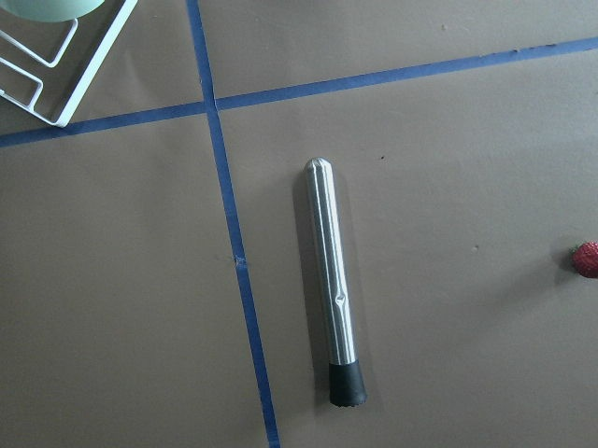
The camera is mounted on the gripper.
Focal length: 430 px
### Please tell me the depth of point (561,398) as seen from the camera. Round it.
Roughly 39 cm

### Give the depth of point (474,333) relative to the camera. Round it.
Roughly 39 cm

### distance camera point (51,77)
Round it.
Roughly 35 cm

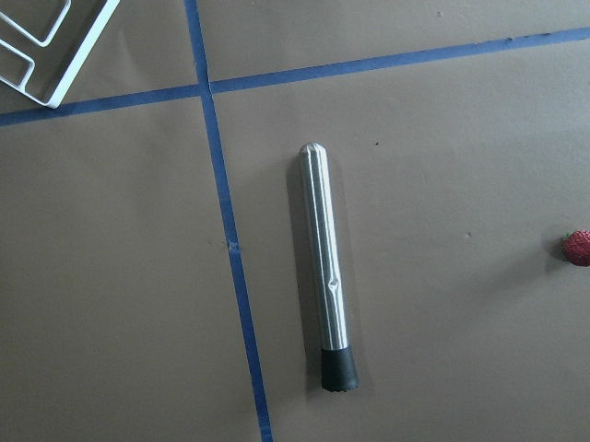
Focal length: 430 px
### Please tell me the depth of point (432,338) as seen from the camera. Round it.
Roughly 38 cm

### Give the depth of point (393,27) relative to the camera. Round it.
Roughly 36 cm

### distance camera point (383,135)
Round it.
Roughly 37 cm

